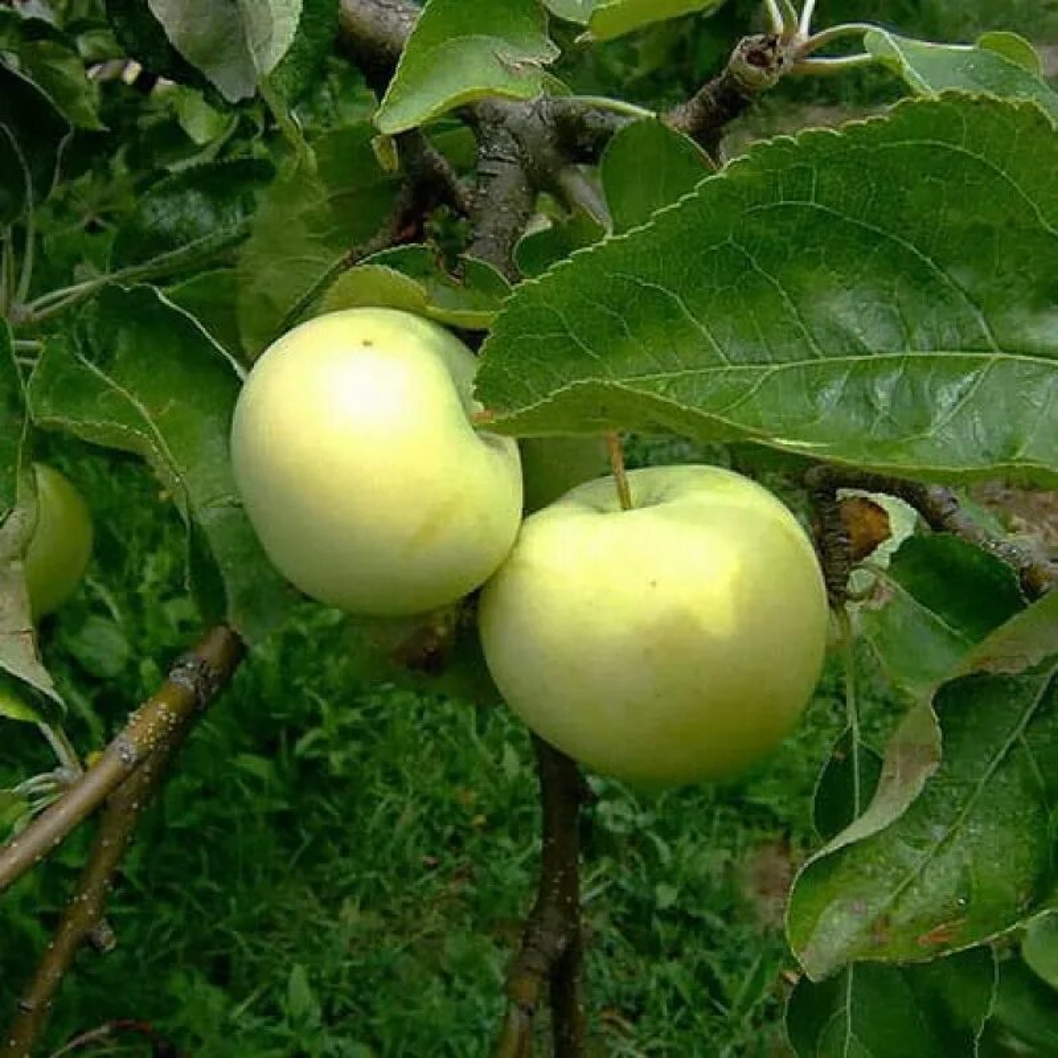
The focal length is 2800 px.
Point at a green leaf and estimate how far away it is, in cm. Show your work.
Position in the image: (167, 427)
Edge pixels: (93, 303), (275, 623)
Apparent size = √((275 − 93)² + (623 − 303)²) = 368 px
Real size ≈ 8.2 cm
Distance = focal length × real size ÷ apparent size = 2800 × 8.2 ÷ 368 = 62.4 cm
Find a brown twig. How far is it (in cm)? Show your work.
Position in the image: (732, 90)
Edge pixels: (685, 134), (784, 41)
Apparent size = √((784 − 685)² + (134 − 41)²) = 136 px
Real size ≈ 2.9 cm
Distance = focal length × real size ÷ apparent size = 2800 × 2.9 ÷ 136 = 59.7 cm
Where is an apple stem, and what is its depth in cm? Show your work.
Position in the image: (619, 470)
Edge pixels: (611, 431), (627, 509)
Apparent size = √((627 − 611)² + (509 − 431)²) = 80 px
Real size ≈ 1.6 cm
Distance = focal length × real size ÷ apparent size = 2800 × 1.6 ÷ 80 = 56.0 cm
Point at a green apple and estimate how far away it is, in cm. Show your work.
Position in the image: (659, 624)
Edge pixels: (484, 646), (825, 603)
Apparent size = √((825 − 484)² + (646 − 603)²) = 344 px
Real size ≈ 6.8 cm
Distance = focal length × real size ÷ apparent size = 2800 × 6.8 ÷ 344 = 55.3 cm
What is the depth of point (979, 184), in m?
0.487
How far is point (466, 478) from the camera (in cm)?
55.3
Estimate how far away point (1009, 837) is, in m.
0.531
